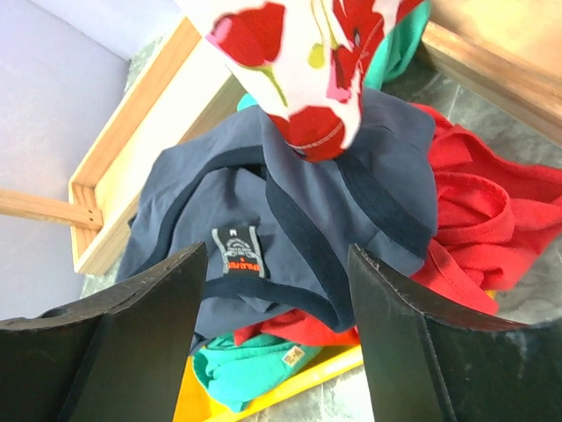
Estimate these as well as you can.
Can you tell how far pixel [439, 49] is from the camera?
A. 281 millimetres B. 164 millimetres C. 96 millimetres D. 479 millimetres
A.
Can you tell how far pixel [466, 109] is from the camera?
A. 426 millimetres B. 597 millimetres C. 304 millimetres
C.
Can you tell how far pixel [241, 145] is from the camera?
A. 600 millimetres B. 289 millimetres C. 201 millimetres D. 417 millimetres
B.
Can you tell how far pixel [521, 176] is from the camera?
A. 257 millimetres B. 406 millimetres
A.
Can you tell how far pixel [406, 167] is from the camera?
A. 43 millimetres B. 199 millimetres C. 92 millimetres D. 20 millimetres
B.
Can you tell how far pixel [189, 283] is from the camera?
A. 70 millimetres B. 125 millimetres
B.
